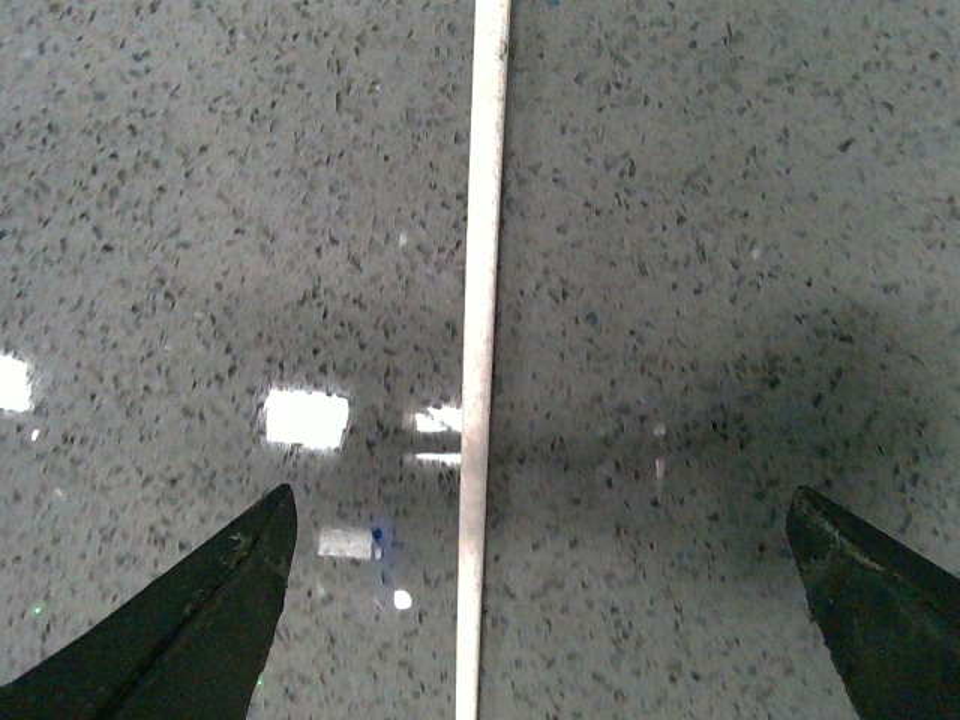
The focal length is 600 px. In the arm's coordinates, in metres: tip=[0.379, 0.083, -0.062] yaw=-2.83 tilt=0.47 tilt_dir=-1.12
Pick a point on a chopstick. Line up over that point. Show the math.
Chopstick: at (480, 345)
Going straight down, the gripper lands at: (525, 454)
Offset right in the picture ≈ -0.011 m
Offset up in the picture ≈ 0.026 m
Picture right, in the arm's axes = (cos(yaw), sin(yaw)) = (cos(-2.83), sin(-2.83)) = (-0.952, -0.307)
Picture up, in the arm's axes = (-sin(yaw), cos(yaw)) = (0.307, -0.952)
Move = offset right * picture right + offset up * picture up = -0.011 * (-0.952, -0.307) + 0.026 * (0.307, -0.952) = (0.018, -0.021) m
Target = tip + move = (0.379, 0.083) + (0.018, -0.021) = (0.397, 0.062) m
Distance to move = sqrt(0.018^2 + (-0.021)^2) = 0.028 m
Lined up to begin with (within 0.02 m)? 0.028 >= 0.02, so no
